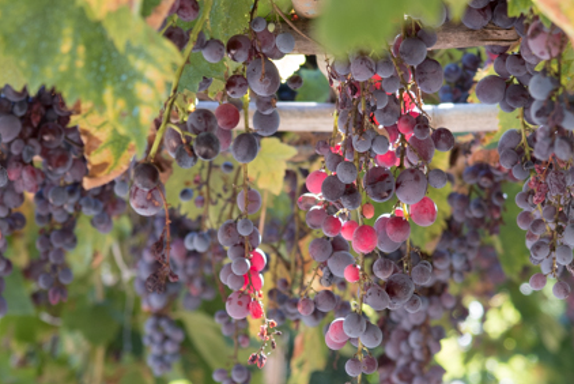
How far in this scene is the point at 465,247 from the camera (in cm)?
126

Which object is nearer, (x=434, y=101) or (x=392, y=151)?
(x=392, y=151)

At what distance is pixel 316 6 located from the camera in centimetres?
76

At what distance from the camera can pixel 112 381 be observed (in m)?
2.49

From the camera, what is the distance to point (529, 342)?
3.00 meters

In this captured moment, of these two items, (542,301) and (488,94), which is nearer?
(488,94)

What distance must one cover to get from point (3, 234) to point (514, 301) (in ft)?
5.61

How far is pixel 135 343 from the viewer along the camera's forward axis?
2339 millimetres

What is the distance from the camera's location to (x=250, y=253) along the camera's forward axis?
0.84 metres

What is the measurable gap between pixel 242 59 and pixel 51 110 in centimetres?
33

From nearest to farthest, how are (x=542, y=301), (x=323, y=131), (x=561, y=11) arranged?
(x=561, y=11) → (x=323, y=131) → (x=542, y=301)

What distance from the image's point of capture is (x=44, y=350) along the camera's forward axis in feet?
9.46

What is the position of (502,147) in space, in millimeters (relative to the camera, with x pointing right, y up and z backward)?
(232, 48, -787)

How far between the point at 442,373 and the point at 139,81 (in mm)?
906

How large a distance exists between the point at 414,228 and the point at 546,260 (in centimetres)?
37

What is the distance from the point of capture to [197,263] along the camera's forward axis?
148cm

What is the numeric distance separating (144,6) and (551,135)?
35cm

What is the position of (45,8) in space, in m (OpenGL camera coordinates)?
(-0.18, 0.14, -0.56)

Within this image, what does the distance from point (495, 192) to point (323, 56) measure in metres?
0.53

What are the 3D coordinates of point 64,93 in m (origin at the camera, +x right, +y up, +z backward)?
(-0.17, 0.07, -0.57)

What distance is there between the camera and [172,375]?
2.45 metres

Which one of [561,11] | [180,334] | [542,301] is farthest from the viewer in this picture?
[542,301]

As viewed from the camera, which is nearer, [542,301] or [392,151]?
[392,151]
